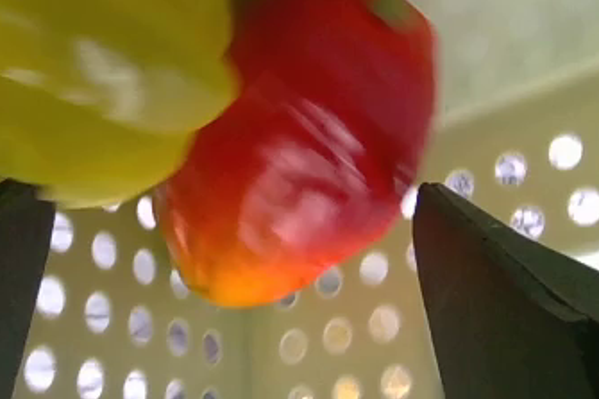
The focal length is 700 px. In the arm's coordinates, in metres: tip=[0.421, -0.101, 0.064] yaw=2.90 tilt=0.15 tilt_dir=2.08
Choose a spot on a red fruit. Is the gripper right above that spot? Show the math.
Red fruit: pixel (297, 178)
Spot straight below the gripper: (227, 195)
Gap right in the picture: about 0.014 m
Gap up in the picture: about 0.020 m
Picture right, in the arm's axes = (cos(yaw), sin(yaw)) = (cos(2.90), sin(2.90)) = (-0.971, 0.239)
Picture up, in the arm's axes = (-sin(yaw), cos(yaw)) = (-0.239, -0.971)
Move = gap right * picture right + gap up * picture up = 0.014 * (-0.971, 0.239) + 0.020 * (-0.239, -0.971) = (-0.018, -0.016) m
Goal = tip + move = (0.421, -0.101) + (-0.018, -0.016) = (0.403, -0.117) m
Distance to move = sqrt((-0.018)^2 + (-0.016)^2) = 0.024 m
Lined up (within 0.02 m)? 0.024 >= 0.02, so no
